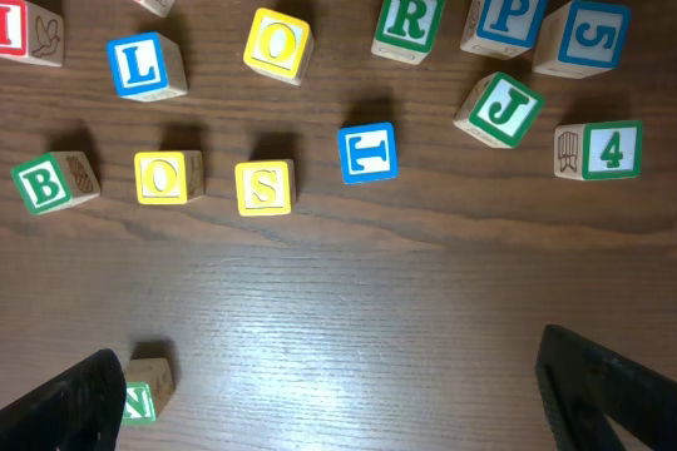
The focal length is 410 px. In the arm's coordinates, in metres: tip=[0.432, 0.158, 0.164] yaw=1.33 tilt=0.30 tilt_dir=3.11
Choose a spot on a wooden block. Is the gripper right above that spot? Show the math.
Wooden block: pixel (18, 29)
Going straight down, the gripper lands at: (334, 241)
Offset right in the picture ≈ -0.174 m
Offset up in the picture ≈ 0.123 m
Picture right, in the arm's axes = (cos(yaw), sin(yaw)) = (cos(1.33), sin(1.33)) = (0.238, 0.971)
Picture up, in the arm's axes = (-sin(yaw), cos(yaw)) = (-0.971, 0.238)
Move = offset right · picture right + offset up · picture up = -0.174 · (0.238, 0.971) + 0.123 · (-0.971, 0.238) = (-0.161, -0.140) m
Goal = tip + move = (0.432, 0.158) + (-0.161, -0.140) = (0.271, 0.018) m
Distance to move = √((-0.161)² + (-0.140)²) = 0.213 m
Lined up (within 0.02 m)? 0.213 ≥ 0.02, so no
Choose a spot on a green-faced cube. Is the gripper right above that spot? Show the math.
Green-faced cube: pixel (598, 148)
Going straight down, the gripper lands at: (334, 241)
Offset right in the picture ≈ 0.140 m
Offset up in the picture ≈ 0.059 m
Picture right, in the arm's axes = (cos(yaw), sin(yaw)) = (cos(1.33), sin(1.33)) = (0.238, 0.971)
Picture up, in the arm's axes = (-sin(yaw), cos(yaw)) = (-0.971, 0.238)
Move = offset right · picture right + offset up · picture up = 0.140 · (0.238, 0.971) + 0.059 · (-0.971, 0.238) = (-0.024, 0.150) m
Goal = tip + move = (0.432, 0.158) + (-0.024, 0.150) = (0.408, 0.308) m
Distance to move = √((-0.024)² + 0.150²) = 0.152 m
Lined up (within 0.02 m)? 0.152 ≥ 0.02, so no
